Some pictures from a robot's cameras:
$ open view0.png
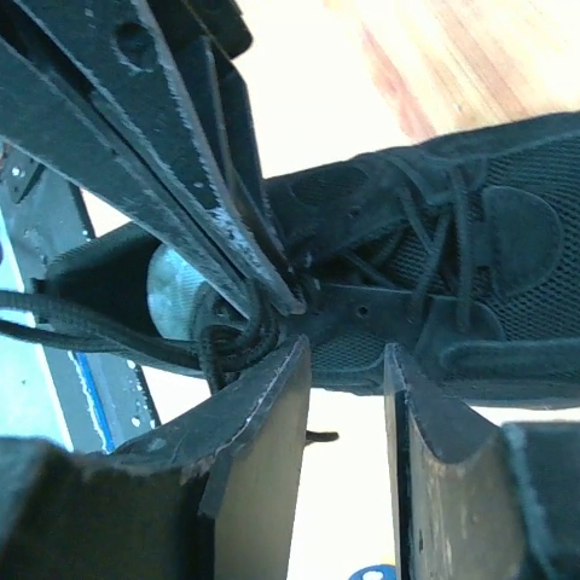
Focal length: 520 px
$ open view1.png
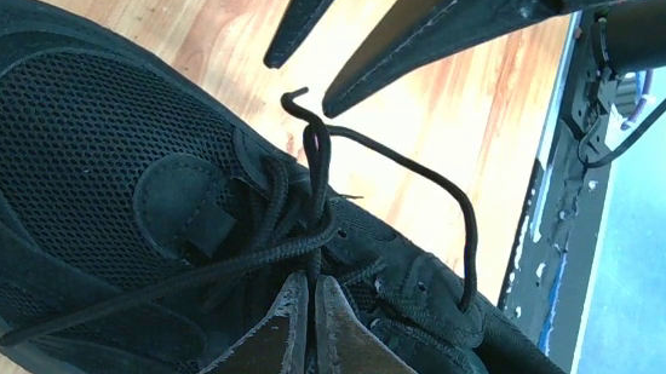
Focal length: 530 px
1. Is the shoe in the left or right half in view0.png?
right
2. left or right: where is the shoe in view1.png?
left
